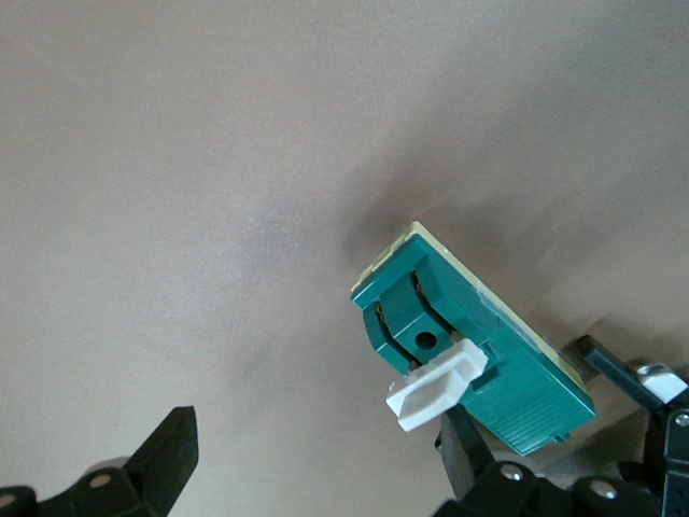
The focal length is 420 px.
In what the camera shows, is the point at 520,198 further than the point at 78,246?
No

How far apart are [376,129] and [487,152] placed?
0.049 metres

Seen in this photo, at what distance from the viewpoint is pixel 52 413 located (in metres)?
0.301

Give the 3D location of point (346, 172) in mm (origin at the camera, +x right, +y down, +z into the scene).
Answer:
(0, -41, 195)

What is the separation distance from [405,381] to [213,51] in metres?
0.166

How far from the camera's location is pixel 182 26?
7.18 inches

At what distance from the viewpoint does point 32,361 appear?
28.4 centimetres

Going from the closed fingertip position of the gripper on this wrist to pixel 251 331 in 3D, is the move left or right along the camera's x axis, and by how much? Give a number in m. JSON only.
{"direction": "left", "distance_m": 0.045}

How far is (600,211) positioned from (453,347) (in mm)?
91

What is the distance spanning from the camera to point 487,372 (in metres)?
0.187

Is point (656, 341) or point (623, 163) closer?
point (623, 163)

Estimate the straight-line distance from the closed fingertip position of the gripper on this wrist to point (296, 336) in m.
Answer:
0.077

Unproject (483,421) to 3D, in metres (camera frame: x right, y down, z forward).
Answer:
(0.065, 0.076, 0.196)

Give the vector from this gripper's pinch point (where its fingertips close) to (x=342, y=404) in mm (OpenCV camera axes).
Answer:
(8, 27, 86)

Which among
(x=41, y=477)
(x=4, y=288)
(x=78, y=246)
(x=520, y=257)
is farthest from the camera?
(x=41, y=477)

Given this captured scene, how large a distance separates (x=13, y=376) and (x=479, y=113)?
34.7 centimetres

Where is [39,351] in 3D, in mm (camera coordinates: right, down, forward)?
(-208, 62, 279)

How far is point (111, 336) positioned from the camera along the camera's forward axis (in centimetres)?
26.2

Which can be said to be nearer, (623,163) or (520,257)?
(623,163)

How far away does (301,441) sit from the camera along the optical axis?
0.879ft

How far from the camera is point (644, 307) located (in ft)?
0.639

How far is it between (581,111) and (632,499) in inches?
5.52

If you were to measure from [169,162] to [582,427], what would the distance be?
0.856 ft

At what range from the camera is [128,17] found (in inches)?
7.29

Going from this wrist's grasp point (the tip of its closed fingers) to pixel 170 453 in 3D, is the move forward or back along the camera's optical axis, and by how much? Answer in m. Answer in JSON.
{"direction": "back", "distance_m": 0.037}

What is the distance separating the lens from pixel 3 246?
24.9cm

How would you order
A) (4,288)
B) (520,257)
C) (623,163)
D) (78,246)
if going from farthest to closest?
(4,288)
(78,246)
(520,257)
(623,163)
